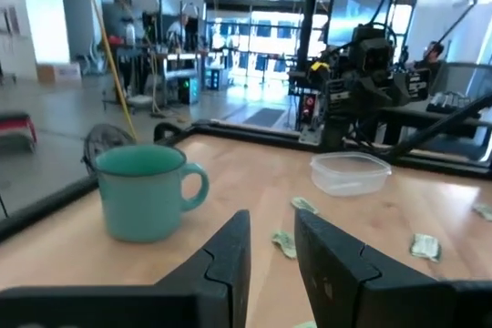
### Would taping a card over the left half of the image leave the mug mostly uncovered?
No.

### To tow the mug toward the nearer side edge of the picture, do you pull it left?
Yes.

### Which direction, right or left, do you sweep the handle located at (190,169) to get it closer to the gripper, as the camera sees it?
Right.

